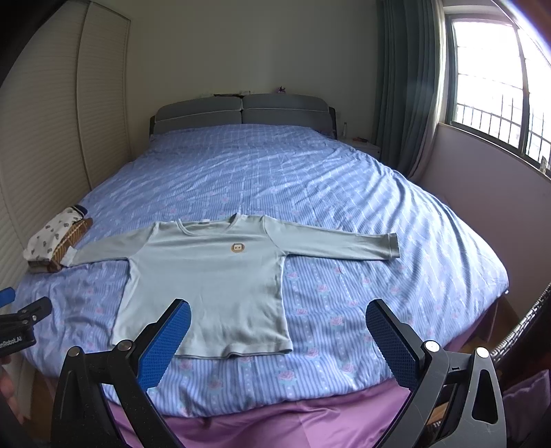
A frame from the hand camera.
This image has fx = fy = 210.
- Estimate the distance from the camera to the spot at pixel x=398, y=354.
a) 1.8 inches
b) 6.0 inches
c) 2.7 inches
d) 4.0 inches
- c
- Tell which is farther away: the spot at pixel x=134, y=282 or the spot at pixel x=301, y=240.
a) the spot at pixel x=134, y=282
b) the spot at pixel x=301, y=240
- b
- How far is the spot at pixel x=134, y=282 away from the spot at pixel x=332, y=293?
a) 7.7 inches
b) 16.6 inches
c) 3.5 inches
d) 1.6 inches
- b
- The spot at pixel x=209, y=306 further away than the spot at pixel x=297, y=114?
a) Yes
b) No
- b
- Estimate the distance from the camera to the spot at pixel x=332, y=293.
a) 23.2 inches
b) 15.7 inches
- b
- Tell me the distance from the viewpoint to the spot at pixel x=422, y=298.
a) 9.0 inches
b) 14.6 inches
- b
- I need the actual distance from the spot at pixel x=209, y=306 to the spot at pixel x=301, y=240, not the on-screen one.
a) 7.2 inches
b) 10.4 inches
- b
